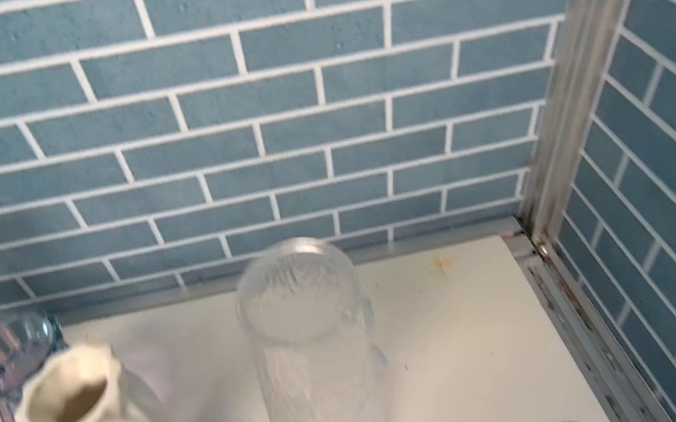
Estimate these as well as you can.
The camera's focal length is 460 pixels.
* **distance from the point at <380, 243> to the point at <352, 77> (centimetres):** 21.5
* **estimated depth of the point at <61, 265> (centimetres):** 48.3
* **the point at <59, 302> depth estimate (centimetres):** 51.6
